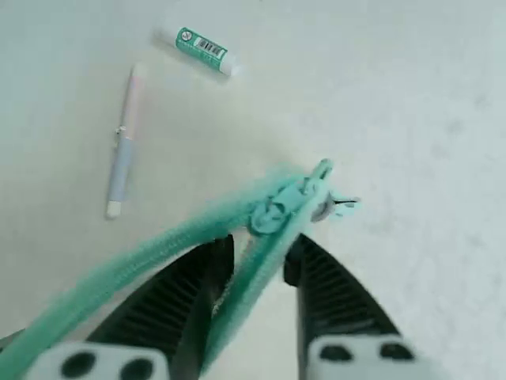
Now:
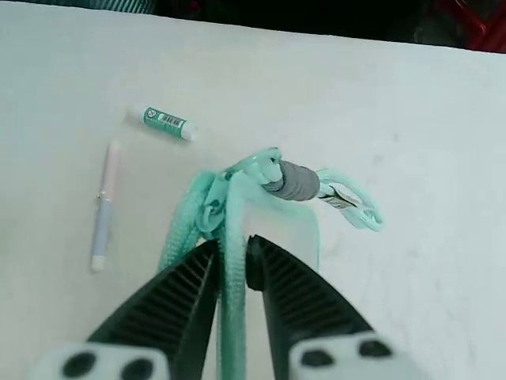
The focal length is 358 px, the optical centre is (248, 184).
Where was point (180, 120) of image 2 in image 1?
[221, 49]
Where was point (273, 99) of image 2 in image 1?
[336, 34]
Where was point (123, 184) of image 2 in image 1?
[147, 120]
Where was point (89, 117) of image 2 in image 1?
[108, 30]
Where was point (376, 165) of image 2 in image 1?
[449, 134]
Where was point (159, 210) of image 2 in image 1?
[187, 156]
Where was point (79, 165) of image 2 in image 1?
[95, 90]
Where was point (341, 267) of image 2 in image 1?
[389, 246]
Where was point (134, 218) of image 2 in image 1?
[159, 161]
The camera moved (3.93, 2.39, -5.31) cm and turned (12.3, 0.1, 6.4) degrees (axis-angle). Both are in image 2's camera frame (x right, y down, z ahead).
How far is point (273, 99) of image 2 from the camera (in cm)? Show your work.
In image 1: (336, 34)
Lens distortion: small
With the camera's turn undone = (336, 34) rotated by (-12.3, -0.1, -6.4) degrees = (318, 110)
Disparity in x = 318 - 273 = 45 px
Pixels from centre = 318 - 248 = 70 px
Depth = (focal length * move right - pixels from centre * move ahead) / disparity = (358 * 3.93 - 70 * (-5.31)) / 45 = (1406.94 - (-371.7)) / 45 = 1778.64 / 45 = 39.5 cm
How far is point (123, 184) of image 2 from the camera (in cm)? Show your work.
In image 1: (147, 120)
Lens distortion: small
With the camera's turn undone = (147, 120) rotated by (-12.3, -0.1, -6.4) degrees = (145, 209)
Disparity in y = 209 - 184 = 25 px
Pixels from centre = 209 - 184 = 25 px
Depth = (focal length * move down - pixels from centre * move ahead) / disparity = (358 * 2.39 - 25 * (-5.31)) / 25 = (855.62 - (-132.75)) / 25 = 988.37 / 25 = 39.5 cm
